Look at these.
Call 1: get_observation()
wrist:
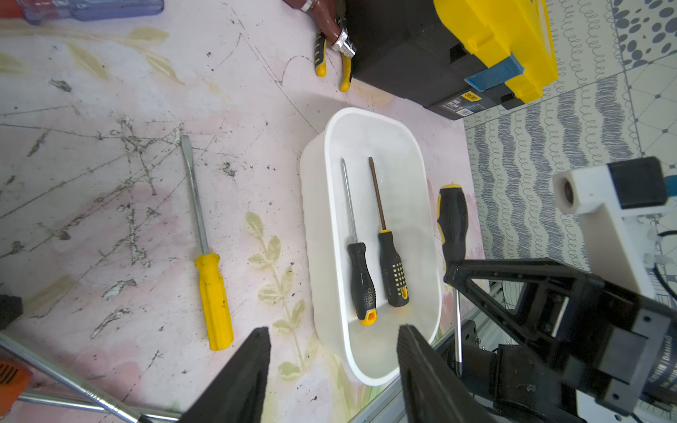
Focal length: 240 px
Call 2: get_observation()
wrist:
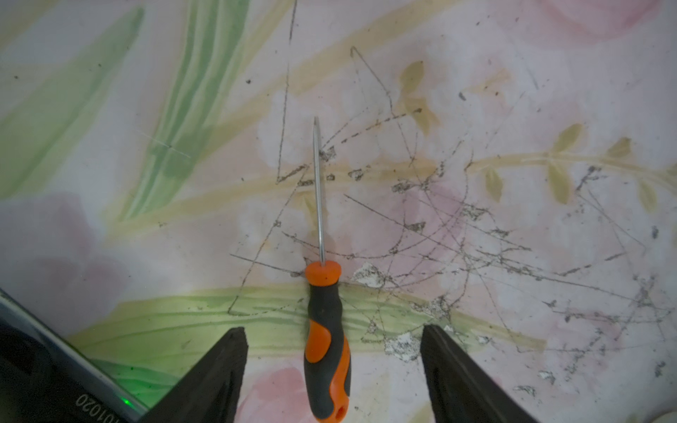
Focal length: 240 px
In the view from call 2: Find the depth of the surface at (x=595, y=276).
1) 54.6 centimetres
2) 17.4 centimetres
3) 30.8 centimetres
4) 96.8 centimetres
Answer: 2
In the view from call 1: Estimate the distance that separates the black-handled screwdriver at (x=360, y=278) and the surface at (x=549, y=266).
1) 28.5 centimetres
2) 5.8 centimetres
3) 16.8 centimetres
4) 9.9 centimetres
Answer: 3
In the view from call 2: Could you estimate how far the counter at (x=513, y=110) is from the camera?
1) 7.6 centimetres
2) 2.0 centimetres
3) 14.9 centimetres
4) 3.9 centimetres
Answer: 3
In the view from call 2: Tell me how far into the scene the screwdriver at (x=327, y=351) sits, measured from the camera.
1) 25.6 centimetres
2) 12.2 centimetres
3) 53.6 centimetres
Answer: 2
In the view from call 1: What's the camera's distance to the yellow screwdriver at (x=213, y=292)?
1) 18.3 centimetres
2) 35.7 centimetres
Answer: 1
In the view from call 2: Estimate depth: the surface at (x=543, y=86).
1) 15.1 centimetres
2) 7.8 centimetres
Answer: 1
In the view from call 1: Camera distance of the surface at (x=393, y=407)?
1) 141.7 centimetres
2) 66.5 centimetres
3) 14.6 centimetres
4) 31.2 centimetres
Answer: 4
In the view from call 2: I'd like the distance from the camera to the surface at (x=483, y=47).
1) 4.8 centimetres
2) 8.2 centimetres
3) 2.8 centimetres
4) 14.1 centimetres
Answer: 4
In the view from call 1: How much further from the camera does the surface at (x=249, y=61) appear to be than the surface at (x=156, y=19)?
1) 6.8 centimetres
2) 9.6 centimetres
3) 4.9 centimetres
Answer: 3
